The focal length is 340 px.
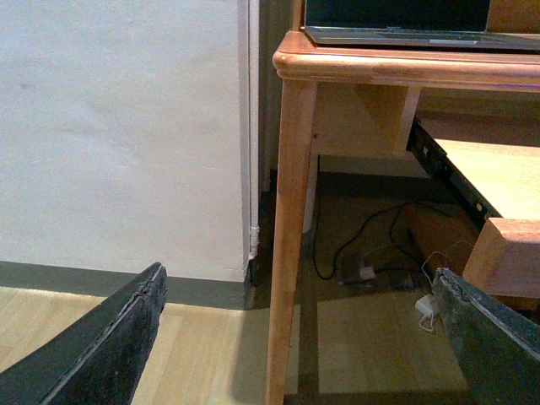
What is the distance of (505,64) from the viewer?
343 millimetres

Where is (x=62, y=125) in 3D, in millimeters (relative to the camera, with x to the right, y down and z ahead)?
(-443, -176, 715)

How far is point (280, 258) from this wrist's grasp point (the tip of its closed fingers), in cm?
39.9

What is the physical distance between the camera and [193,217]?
2.704ft

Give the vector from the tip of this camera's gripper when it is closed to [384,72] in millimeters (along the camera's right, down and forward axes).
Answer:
(105, -156, 231)

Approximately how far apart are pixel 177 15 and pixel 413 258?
1083 mm

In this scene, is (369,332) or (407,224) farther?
(407,224)

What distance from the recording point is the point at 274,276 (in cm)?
52.5

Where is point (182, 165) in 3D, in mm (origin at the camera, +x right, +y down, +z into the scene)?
(-194, -93, 752)

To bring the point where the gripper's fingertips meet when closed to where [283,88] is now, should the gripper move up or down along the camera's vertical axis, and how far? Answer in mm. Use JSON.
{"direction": "up", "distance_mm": 151}

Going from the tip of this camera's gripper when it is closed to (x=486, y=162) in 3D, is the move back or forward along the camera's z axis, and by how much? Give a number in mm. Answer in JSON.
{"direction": "forward", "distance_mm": 215}

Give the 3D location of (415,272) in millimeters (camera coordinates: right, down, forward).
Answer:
(508, 226, 1168)

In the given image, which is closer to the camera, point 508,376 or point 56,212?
point 508,376

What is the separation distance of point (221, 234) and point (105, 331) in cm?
78.3

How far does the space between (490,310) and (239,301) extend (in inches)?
36.97

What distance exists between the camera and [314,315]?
3.309ft

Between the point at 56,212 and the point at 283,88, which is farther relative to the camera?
the point at 56,212

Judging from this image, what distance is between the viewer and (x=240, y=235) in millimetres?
850

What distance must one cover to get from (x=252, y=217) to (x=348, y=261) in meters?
0.49

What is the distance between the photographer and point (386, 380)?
837 mm

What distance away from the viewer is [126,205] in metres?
0.81

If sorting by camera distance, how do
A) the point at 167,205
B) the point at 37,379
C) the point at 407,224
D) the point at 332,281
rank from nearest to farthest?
the point at 37,379, the point at 167,205, the point at 332,281, the point at 407,224

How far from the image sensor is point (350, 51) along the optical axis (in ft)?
1.20

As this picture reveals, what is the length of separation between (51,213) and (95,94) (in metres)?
0.36

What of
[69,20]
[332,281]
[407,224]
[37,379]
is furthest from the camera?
[407,224]

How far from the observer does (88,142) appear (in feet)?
2.40

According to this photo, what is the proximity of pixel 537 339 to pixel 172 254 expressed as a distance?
2.892ft
